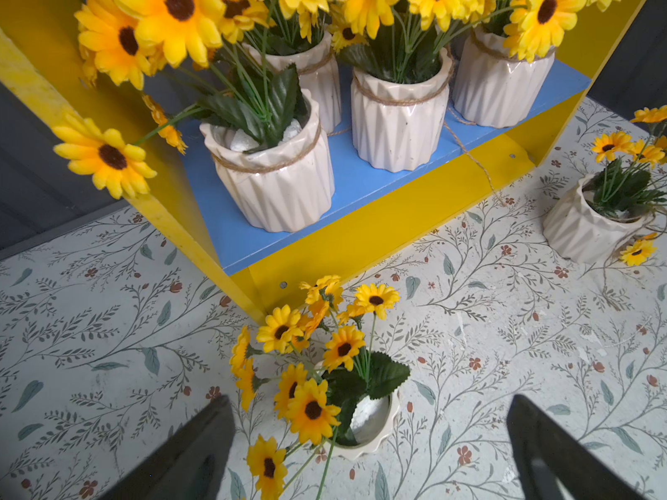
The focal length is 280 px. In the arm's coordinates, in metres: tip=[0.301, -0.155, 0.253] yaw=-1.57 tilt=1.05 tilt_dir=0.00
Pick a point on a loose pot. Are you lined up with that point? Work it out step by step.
Loose pot: pixel (361, 448)
Where the gripper would land if lowered straight down: (371, 432)
Gap right in the image ≈ -0.008 m
Gap up in the image ≈ -0.011 m
Image right, in the arm's axes = (cos(yaw), sin(yaw)) = (cos(-1.57), sin(-1.57)) = (0.001, -1.000)
Image up, in the arm's axes = (-sin(yaw), cos(yaw)) = (1.000, 0.001)
Move = gap right * image right + gap up * image up = -0.008 * (0.001, -1.000) + (-0.011) * (1.000, 0.001) = (-0.011, 0.008) m
Goal = tip + move = (0.301, -0.155) + (-0.011, 0.008) = (0.290, -0.147) m
Length of the move = sqrt((-0.011)^2 + 0.008^2) = 0.014 m
Lined up (within 0.02 m)? 0.014 < 0.02, so yes
